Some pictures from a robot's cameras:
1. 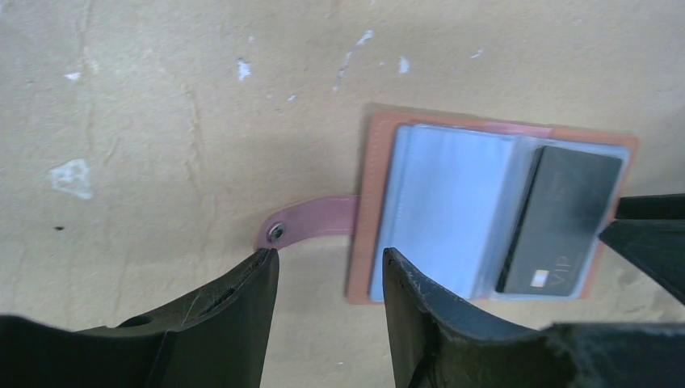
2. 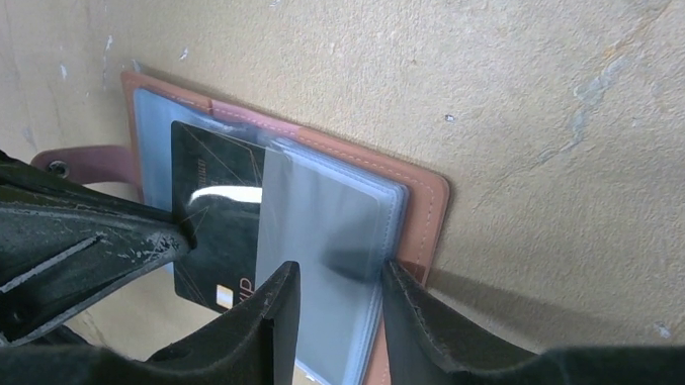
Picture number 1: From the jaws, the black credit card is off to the right as seen in the photo.
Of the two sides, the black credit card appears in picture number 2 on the left.
